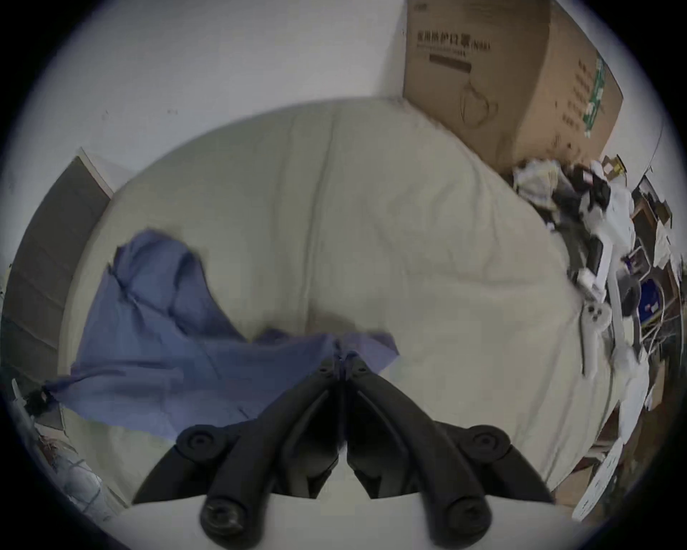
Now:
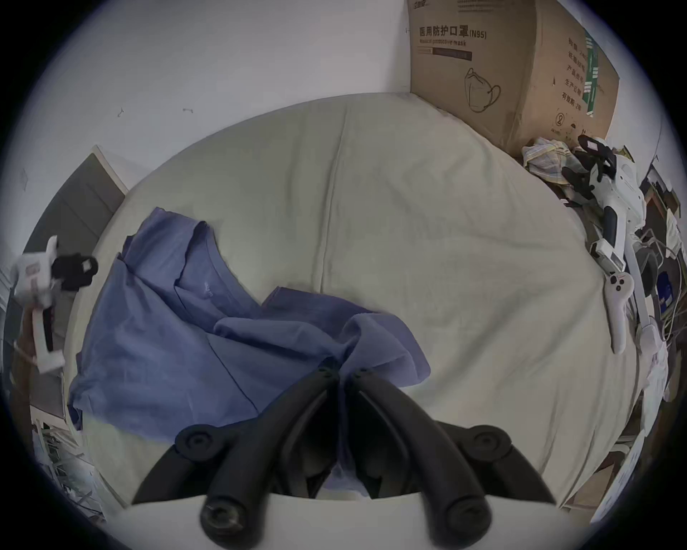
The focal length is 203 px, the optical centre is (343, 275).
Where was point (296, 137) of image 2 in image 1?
[284, 151]
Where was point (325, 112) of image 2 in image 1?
[315, 122]
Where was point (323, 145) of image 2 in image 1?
[310, 163]
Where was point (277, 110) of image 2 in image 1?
[266, 115]
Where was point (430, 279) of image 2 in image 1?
[407, 321]
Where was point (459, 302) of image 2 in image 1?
[432, 342]
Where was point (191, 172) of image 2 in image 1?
[178, 181]
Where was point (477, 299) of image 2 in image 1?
[450, 340]
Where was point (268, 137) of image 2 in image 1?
[256, 149]
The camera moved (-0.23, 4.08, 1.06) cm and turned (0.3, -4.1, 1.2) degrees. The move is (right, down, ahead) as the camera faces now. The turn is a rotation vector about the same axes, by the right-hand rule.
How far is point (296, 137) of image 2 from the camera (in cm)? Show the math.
Same point in image 1: (284, 151)
Lens distortion: too large to triangulate
Depth by eye ≈ 37.2 cm
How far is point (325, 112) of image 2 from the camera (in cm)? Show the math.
Same point in image 1: (315, 122)
Lens distortion: too large to triangulate
Depth by eye ≈ 45.7 cm
